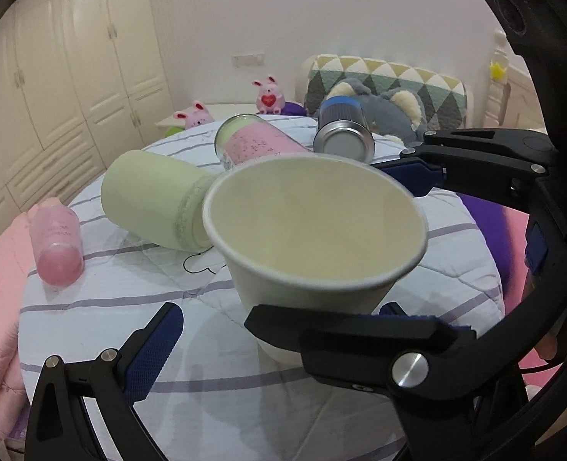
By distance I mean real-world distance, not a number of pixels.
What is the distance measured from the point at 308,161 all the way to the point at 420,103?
827 mm

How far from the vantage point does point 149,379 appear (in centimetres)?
6.8

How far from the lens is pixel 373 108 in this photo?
26.77 inches

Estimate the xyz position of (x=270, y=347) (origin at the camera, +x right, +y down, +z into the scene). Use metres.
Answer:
(-0.007, 0.058, 0.108)

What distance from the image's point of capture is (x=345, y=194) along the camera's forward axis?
4.01 inches

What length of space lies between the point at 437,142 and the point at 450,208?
0.442ft

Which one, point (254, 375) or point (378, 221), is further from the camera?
point (254, 375)

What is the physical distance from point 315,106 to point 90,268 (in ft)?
3.169

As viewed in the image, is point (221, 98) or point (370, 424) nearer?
point (370, 424)

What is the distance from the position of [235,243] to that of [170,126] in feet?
5.222

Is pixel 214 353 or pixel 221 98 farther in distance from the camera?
pixel 221 98

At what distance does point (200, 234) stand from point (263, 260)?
7.7 cm

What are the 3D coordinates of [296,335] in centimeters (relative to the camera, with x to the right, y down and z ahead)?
(0.3, 2.6, 5.4)

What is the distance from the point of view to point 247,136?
0.186 m

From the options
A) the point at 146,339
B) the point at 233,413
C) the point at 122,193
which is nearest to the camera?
the point at 146,339

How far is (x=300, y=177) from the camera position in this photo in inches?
4.06

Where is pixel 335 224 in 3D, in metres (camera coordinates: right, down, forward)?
(0.024, -0.003, 0.110)

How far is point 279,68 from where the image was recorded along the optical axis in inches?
43.41

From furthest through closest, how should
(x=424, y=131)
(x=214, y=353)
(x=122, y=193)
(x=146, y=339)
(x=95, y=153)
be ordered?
(x=95, y=153)
(x=424, y=131)
(x=122, y=193)
(x=214, y=353)
(x=146, y=339)

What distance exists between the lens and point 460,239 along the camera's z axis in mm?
164

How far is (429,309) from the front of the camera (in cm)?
12.5

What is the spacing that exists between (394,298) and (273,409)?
99 millimetres

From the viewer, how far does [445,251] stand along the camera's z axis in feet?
0.514
